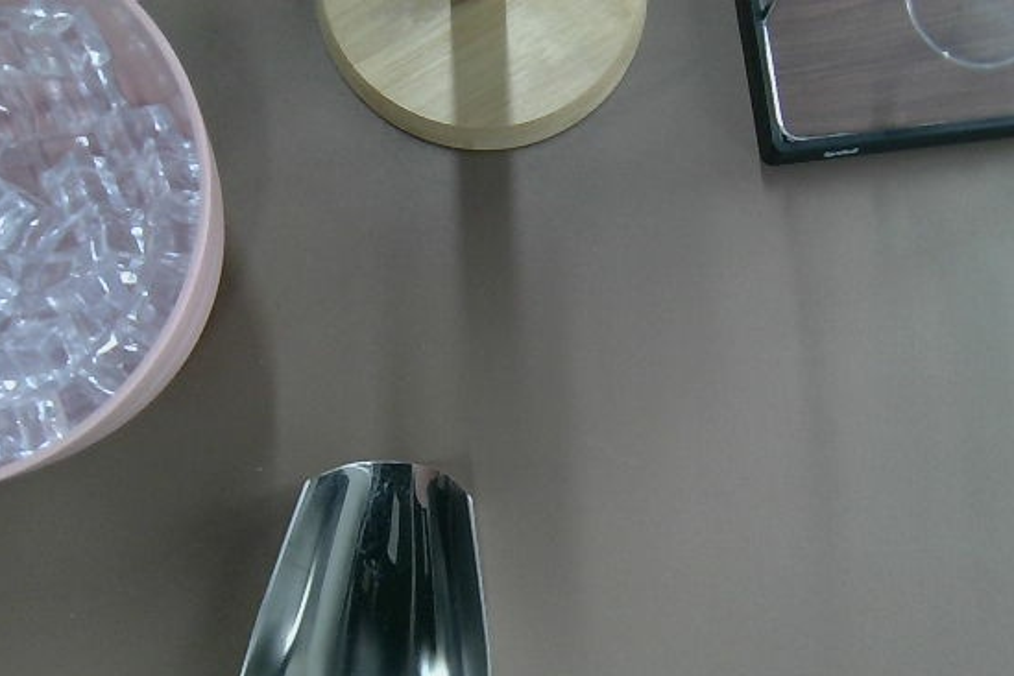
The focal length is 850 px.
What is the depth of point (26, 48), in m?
0.322
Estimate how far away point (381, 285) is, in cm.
37.8
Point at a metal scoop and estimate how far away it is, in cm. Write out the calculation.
Pixel: (368, 647)
Edges: (241, 674), (490, 674)
Apparent size = 490 - 241 = 249 px
Real size ≈ 9.7 cm
Depth = focal length * real size / apparent size = 850 * 9.7 / 249 = 33.1 cm
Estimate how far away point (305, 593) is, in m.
0.338
